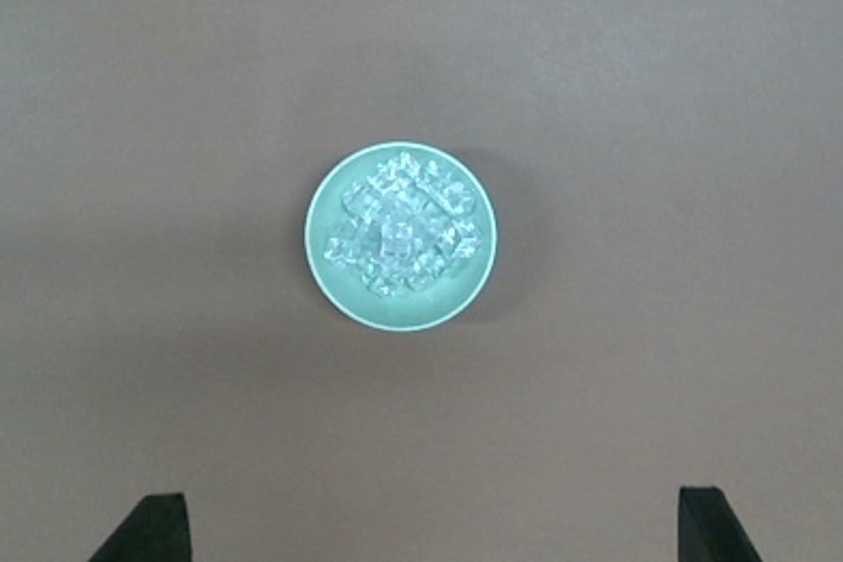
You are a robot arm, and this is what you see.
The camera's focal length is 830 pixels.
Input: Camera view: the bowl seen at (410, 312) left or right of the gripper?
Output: left
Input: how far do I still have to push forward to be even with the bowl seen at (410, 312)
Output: 43.9cm
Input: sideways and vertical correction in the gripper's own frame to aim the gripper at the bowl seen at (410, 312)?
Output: 4.3cm to the left / 7.1cm down
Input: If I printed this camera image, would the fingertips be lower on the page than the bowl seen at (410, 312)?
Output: yes
